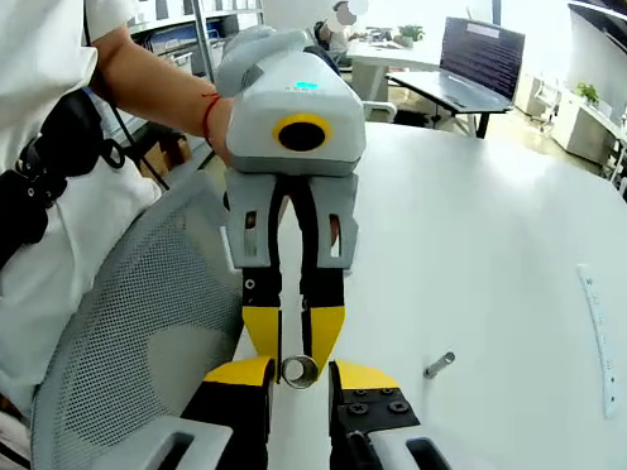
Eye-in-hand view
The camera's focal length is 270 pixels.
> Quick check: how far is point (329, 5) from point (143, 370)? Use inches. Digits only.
162.4
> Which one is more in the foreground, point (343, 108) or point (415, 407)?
point (343, 108)
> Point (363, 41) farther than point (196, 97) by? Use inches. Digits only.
78.8
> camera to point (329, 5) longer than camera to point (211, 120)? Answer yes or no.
Yes
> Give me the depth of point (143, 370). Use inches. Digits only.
8.4
